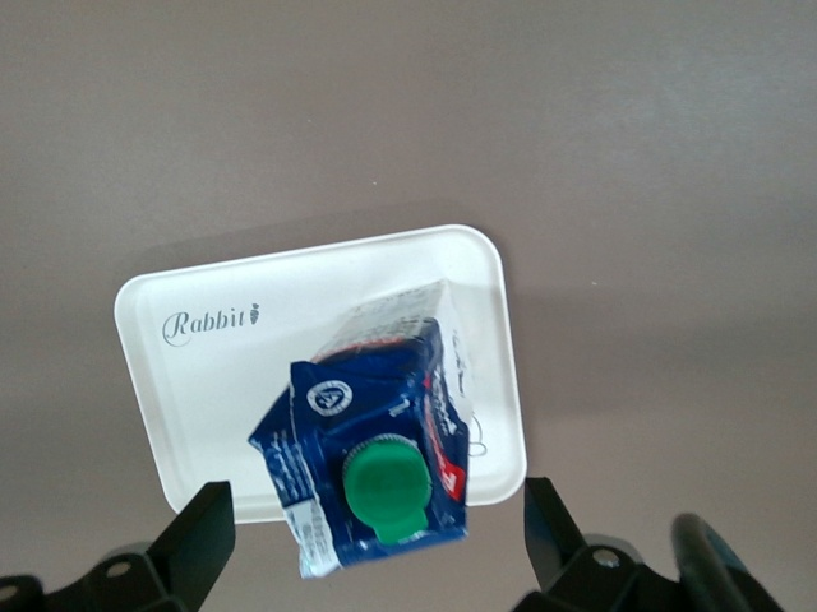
Input: What gripper opening do I need for the green cap located at <384, 490>?
Output: 3.1cm.
Input: How far is the green cap located at <384, 490> from me, looking through this camera?
Output: 17.6cm.
